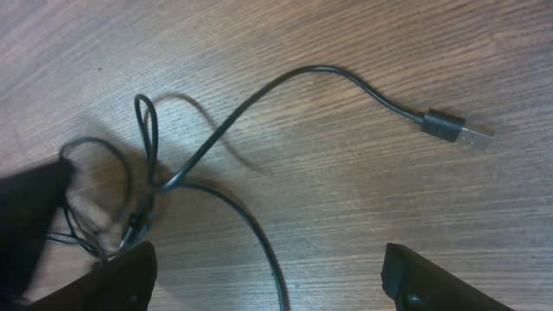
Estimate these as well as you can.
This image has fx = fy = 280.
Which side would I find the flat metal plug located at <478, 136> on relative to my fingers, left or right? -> right
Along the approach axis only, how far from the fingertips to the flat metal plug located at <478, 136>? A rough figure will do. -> 0.06 metres
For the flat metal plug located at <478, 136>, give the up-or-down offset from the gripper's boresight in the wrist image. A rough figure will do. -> up 0.02 metres
